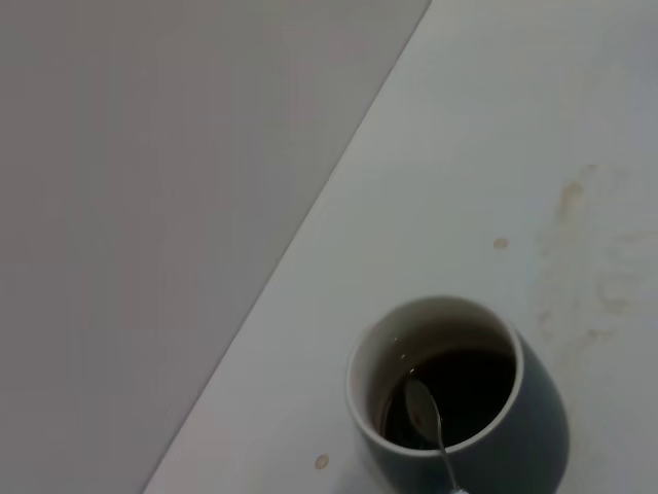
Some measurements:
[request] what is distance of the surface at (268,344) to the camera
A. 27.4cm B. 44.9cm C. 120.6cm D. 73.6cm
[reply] B
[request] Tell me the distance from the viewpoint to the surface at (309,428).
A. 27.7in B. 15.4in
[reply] B
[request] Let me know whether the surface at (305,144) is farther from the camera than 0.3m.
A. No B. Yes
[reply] B
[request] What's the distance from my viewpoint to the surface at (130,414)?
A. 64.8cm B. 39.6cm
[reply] B
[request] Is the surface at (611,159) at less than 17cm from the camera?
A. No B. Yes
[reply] A
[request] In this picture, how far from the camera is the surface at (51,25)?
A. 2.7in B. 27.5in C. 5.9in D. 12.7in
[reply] D
